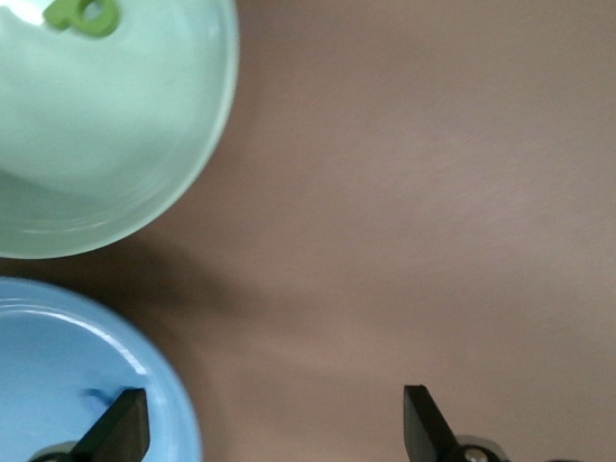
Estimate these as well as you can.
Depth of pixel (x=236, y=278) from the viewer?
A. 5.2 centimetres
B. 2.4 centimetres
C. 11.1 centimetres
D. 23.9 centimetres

D

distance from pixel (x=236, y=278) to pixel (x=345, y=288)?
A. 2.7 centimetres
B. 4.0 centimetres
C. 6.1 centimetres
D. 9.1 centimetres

C

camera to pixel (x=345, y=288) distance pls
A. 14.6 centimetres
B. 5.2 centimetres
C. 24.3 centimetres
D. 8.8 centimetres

C

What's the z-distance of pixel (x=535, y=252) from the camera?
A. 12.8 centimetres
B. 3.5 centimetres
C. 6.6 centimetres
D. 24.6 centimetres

D

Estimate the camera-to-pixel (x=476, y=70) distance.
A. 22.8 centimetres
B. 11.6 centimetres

A

